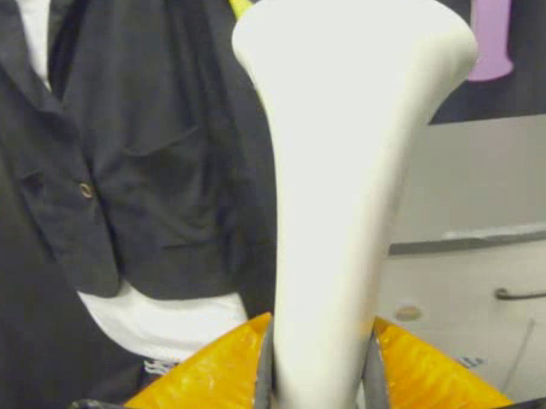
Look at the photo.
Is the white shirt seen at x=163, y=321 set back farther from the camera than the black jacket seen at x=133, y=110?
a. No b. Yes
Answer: b. Yes
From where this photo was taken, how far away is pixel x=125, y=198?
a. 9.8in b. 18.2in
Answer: b. 18.2in
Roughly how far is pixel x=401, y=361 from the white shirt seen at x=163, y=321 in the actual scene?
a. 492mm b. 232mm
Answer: a. 492mm
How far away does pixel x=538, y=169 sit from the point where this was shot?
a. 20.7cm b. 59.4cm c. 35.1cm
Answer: c. 35.1cm
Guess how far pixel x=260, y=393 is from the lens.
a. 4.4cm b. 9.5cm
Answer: b. 9.5cm
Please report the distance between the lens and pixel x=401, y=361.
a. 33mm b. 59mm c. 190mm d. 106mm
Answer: d. 106mm
